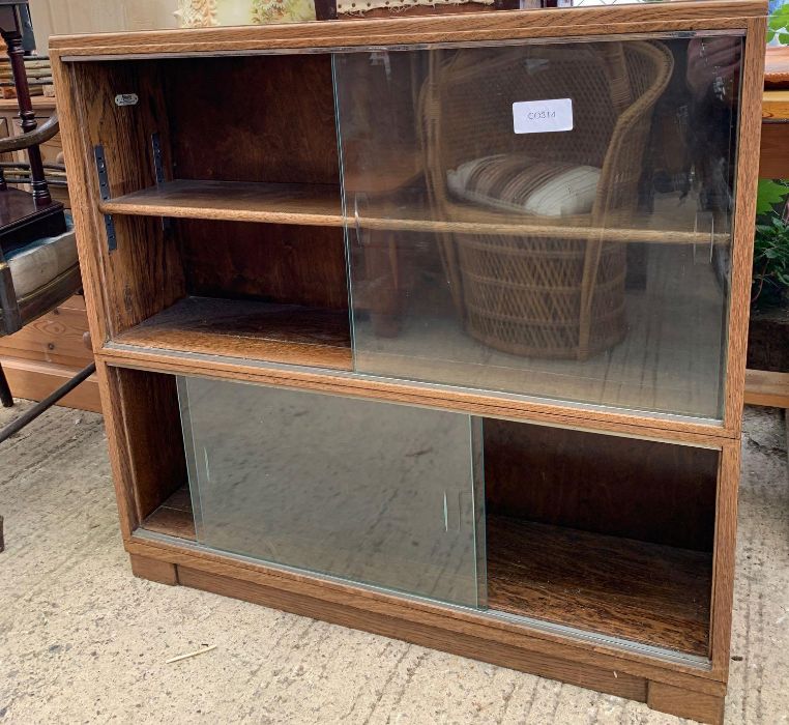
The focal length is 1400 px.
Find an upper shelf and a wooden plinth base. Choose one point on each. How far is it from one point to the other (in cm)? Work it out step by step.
Upper shelf: pixel (369, 215), depth: about 178.6 cm
Wooden plinth base: pixel (439, 638), depth: about 193.3 cm
Gap in the image plane: about 57.6 cm
Depth gap = 193.3 - 178.6 = 14.7 cm
Distance = sqrt(gap in the image plane^2 + depth gap^2) = sqrt(57.6^2 + 14.7^2) = 59.4 cm
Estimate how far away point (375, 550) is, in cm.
194.3
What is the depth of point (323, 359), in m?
1.902
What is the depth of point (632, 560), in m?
2.004
